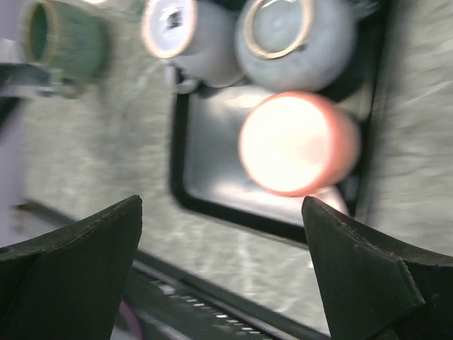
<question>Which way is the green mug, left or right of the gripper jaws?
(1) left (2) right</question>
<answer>1</answer>
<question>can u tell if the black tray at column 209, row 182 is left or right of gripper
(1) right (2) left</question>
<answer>2</answer>
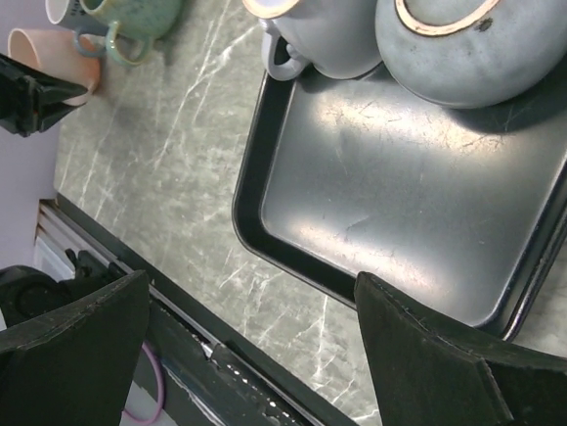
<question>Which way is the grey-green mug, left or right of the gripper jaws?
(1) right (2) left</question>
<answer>2</answer>
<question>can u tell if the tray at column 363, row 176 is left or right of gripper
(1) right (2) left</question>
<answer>1</answer>
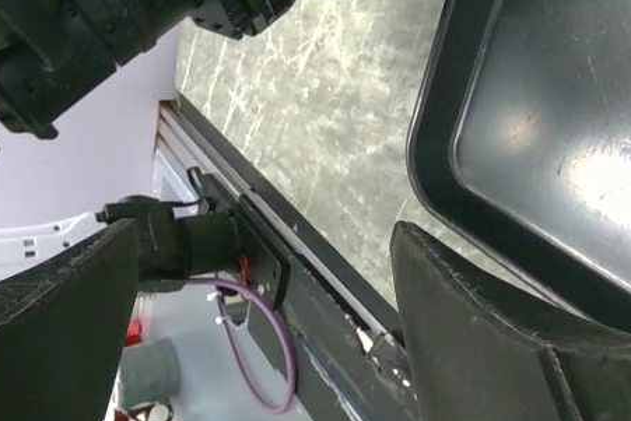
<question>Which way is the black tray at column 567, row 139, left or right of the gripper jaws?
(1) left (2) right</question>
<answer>2</answer>
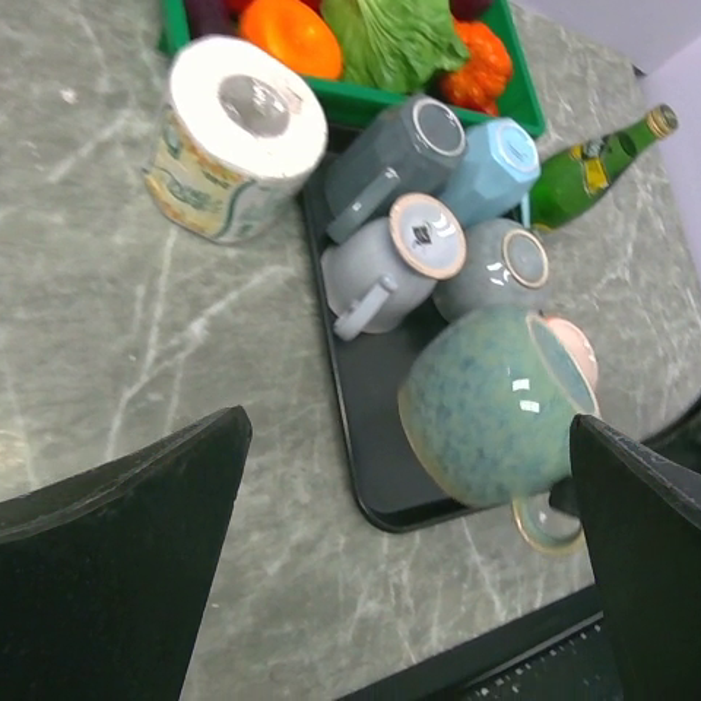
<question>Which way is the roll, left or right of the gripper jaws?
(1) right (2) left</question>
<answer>2</answer>
